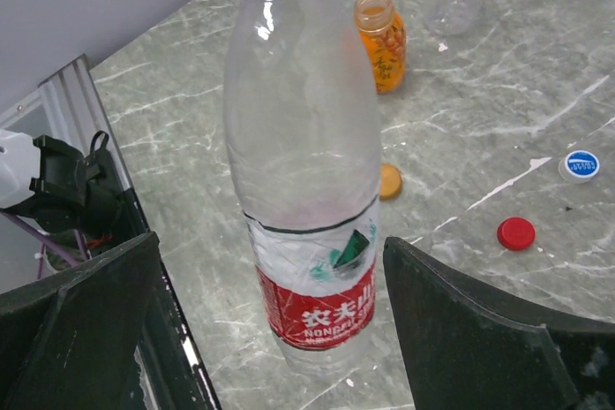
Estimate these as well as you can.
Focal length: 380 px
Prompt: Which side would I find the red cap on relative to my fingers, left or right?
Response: right

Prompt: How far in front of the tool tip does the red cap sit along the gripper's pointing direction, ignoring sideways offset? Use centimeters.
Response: 13

